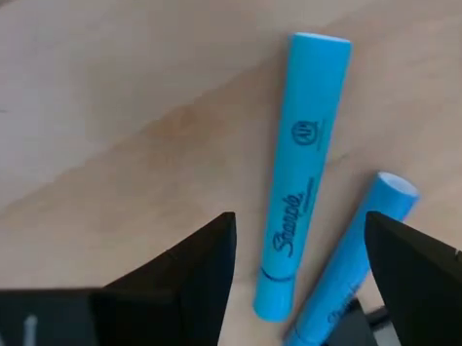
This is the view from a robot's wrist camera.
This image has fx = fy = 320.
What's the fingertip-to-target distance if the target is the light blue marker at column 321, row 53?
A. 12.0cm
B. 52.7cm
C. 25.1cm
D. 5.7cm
D
